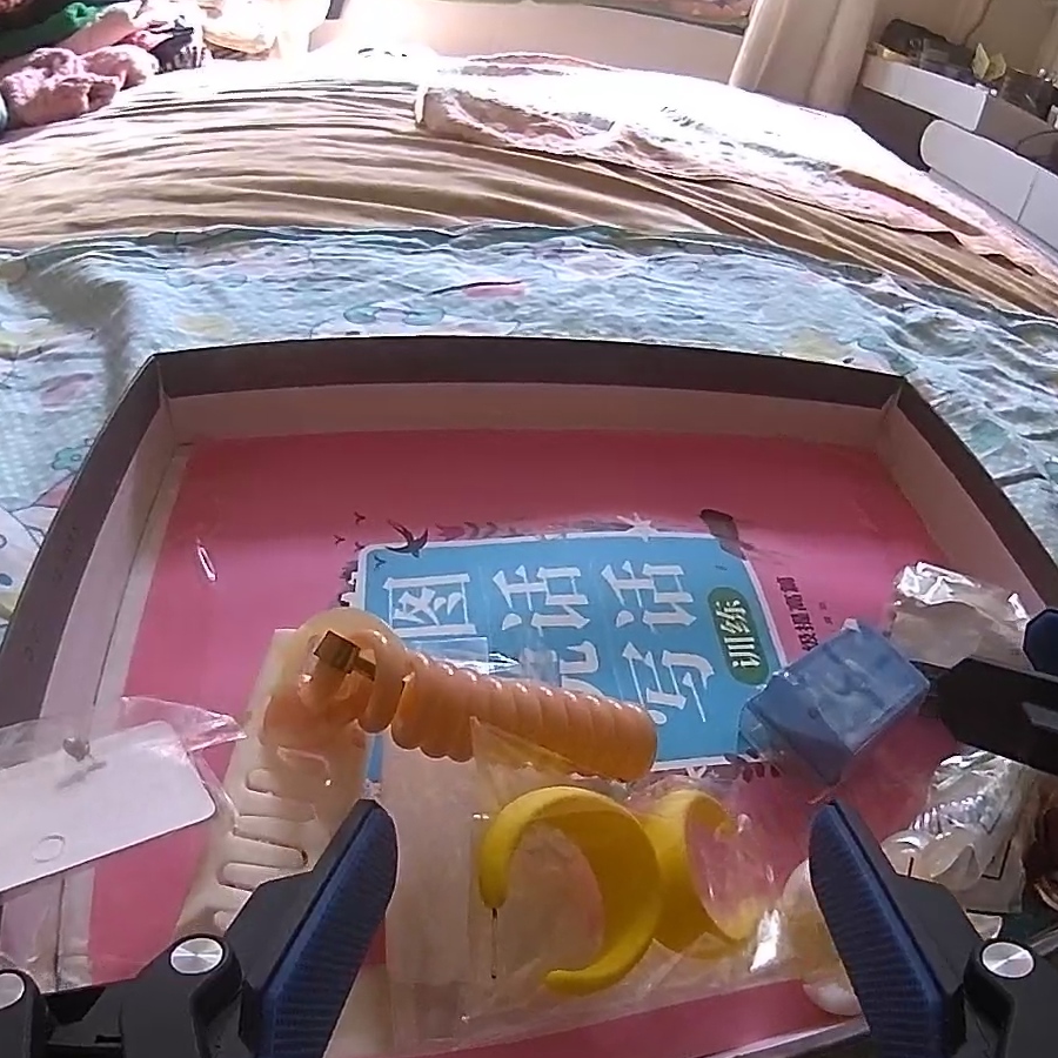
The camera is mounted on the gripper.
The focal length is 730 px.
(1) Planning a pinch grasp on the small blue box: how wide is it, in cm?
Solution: 2.8 centimetres
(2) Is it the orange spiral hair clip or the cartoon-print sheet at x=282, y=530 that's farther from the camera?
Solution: the cartoon-print sheet
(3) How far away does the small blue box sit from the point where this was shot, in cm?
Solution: 17.6 centimetres
